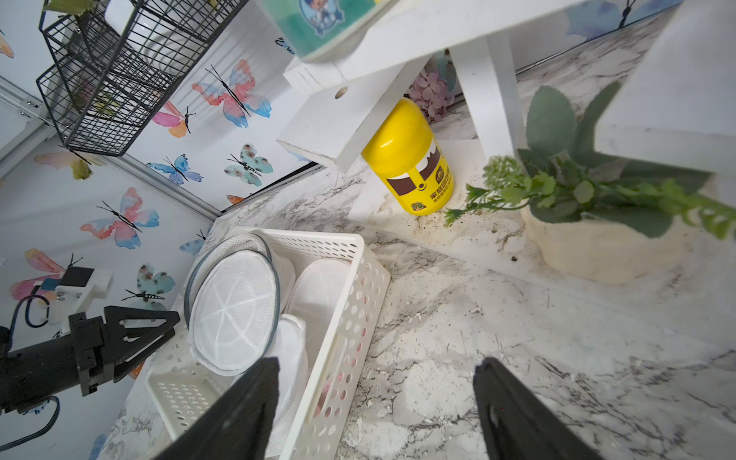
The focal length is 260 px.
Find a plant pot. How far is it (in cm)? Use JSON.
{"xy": [594, 250], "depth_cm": 16.5}
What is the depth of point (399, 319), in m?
0.29
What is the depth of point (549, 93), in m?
0.17
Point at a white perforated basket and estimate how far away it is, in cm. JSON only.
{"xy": [185, 388], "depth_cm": 39.7}
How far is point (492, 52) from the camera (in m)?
0.15
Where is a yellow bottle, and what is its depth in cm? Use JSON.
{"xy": [402, 154], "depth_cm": 24.2}
